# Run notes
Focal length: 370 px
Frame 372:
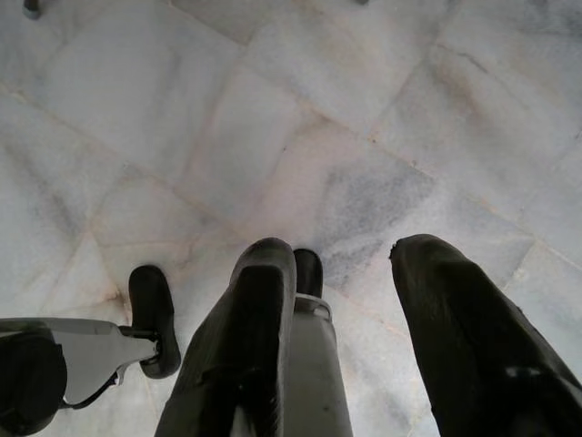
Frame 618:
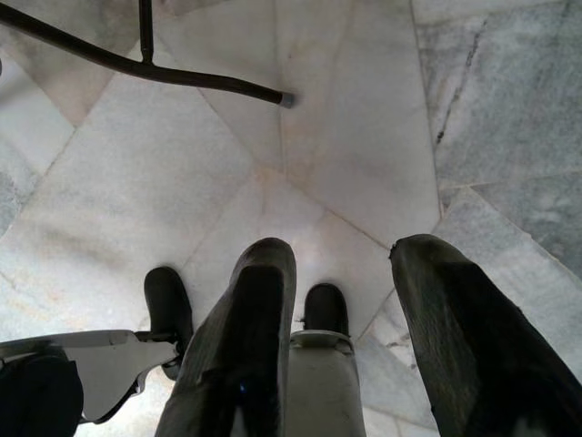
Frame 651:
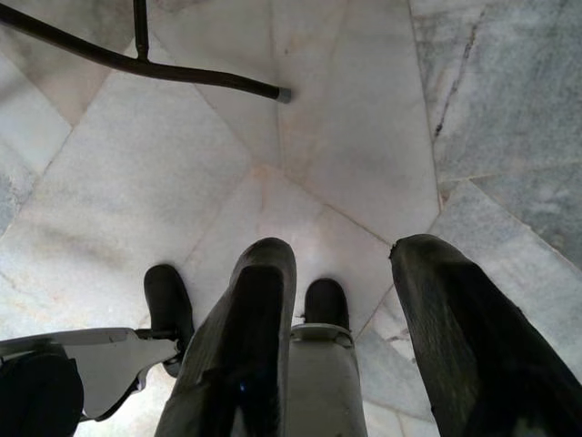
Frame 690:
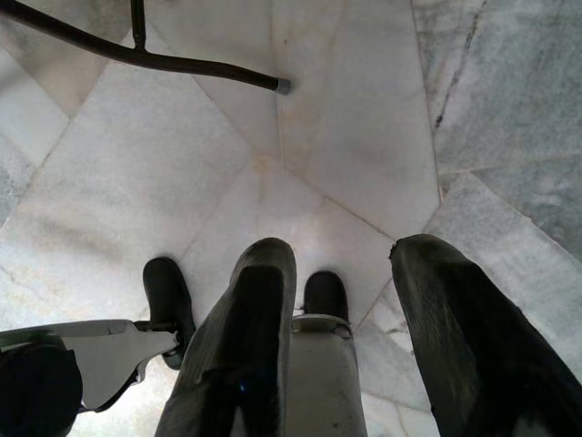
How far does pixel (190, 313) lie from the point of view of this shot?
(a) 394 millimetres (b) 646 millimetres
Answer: b
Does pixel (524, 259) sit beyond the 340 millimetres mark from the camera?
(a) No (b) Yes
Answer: b
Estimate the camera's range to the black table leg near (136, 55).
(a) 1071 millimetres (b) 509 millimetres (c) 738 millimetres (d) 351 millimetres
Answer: b
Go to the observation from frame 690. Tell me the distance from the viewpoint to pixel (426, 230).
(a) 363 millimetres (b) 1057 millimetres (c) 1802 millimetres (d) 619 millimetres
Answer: d
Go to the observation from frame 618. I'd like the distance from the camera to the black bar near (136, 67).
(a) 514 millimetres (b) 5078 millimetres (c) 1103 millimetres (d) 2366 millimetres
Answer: a
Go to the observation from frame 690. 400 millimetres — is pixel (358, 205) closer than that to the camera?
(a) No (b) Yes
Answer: a
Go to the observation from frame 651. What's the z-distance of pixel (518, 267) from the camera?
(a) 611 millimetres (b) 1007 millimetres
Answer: a
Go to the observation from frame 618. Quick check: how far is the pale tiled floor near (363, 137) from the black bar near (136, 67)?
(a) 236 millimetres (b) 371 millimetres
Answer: b
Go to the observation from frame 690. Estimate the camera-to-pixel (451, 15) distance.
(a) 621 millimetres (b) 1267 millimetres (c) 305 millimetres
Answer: a
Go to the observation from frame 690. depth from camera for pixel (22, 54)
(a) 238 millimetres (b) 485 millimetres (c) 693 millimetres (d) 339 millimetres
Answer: c
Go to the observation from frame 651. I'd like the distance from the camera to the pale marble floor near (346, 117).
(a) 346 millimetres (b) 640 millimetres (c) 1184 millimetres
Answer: b
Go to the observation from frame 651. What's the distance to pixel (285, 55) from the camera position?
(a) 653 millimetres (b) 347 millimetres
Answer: a
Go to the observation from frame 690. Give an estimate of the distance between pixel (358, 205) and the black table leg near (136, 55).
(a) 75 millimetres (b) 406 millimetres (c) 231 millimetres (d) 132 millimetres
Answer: b
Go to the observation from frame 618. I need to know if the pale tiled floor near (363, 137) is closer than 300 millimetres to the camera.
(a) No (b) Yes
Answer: a
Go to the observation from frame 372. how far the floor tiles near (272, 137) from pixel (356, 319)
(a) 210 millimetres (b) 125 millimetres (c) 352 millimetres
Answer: c
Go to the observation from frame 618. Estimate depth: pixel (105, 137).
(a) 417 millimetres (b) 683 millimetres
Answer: b
